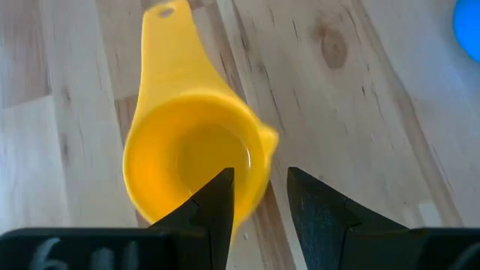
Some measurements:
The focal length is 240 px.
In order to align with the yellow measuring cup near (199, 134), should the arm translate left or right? Left
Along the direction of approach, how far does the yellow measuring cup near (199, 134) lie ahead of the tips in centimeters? About 4.3 cm
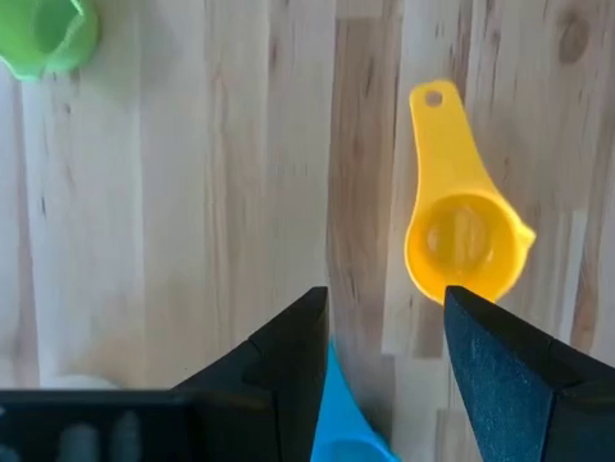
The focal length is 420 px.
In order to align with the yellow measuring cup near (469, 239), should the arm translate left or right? Right
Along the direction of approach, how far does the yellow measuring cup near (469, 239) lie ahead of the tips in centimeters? About 16.9 cm
